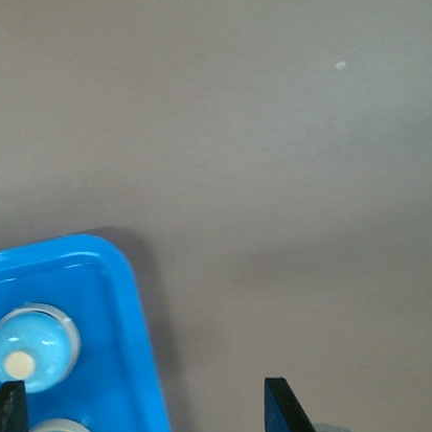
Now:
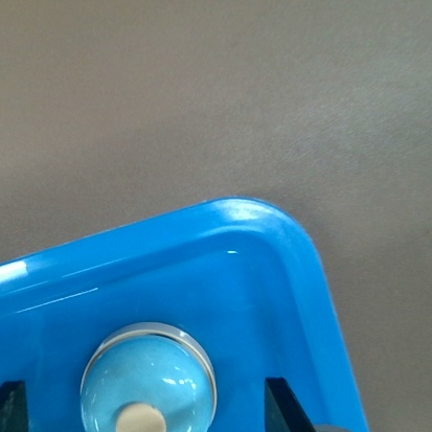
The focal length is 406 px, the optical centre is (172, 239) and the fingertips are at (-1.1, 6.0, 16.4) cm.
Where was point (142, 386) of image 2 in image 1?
[23, 342]
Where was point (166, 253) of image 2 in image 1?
[45, 264]
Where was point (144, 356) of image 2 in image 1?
[28, 325]
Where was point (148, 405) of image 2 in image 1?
[25, 353]
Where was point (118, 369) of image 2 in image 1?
[12, 331]
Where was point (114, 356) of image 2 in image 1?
[12, 323]
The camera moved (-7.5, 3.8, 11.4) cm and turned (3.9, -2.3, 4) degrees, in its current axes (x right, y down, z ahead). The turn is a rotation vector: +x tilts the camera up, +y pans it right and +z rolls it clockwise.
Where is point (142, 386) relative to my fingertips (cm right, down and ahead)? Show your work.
Match in image 1: (23, 342)
Lens distortion: small
Corrected for the turn = (23, 342) rotated by (-3.9, 2.3, -4) degrees = (47, 380)
Parallax in x = 47 - 142 = -95 px
Pixels from centre = 47 - 172 = -125 px
Depth = (focal length × move right - pixels from centre × move ahead) / parallax = (406 × (-7.5) - (-125) × 11.4) / (-95) = (-3045 - (-1425)) / (-95) = -1620 / (-95) = 17.1 cm
Right of the camera = (x - centre x) × depth / focal length = (142 - 172) × 17.1 / 406 = -1.3 cm
Down from the camera = (y - centre y) × depth / focal length = (386 - 239) × 17.1 / 406 = 6.2 cm
From the fingertips = (right, down, depth) - fingertips = (-1.3, 6.2, 17.1) - (-1.1, 6.0, 16.4) = (-0.2, 0.2, 0.7) cm
Would the fingertips close on that exact spot? maybe
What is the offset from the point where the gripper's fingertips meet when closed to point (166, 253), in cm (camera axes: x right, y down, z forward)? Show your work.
Match in image 1: (45, 264)
Lens distortion: small
Corrected for the turn = (45, 264) rotated by (-3.9, 2.3, -4) degrees = (65, 300)
Parallax in x = 65 - 166 = -101 px
Pixels from centre = 65 - 172 = -107 px
Depth = (focal length × move right - pixels from centre × move ahead) / parallax = (406 × (-7.5) - (-107) × 11.4) / (-101) = (-3045 - (-1219.8)) / (-101) = -1825.2 / (-101) = 18.1 cm
Right of the camera = (x - centre x) × depth / focal length = (166 - 172) × 18.1 / 406 = -0.3 cm
Down from the camera = (y - centre y) × depth / focal length = (253 - 239) × 18.1 / 406 = 0.6 cm
From the fingertips = (right, down, depth) - fingertips = (-0.3, 0.6, 18.1) - (-1.1, 6.0, 16.4) = (0.8, -5.4, 1.7) cm
Would the fingertips close on that exact spot? no
